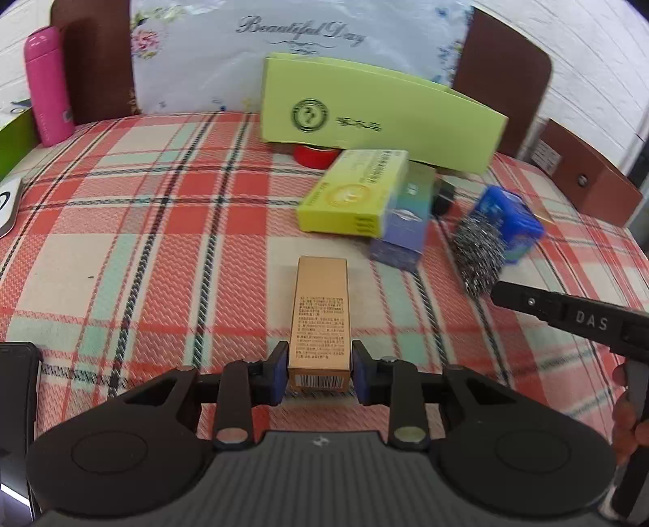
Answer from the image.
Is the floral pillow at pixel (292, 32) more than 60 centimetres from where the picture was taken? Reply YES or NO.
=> NO
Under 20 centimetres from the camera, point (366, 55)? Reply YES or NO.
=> NO
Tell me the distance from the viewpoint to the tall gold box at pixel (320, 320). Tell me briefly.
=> 15 centimetres.
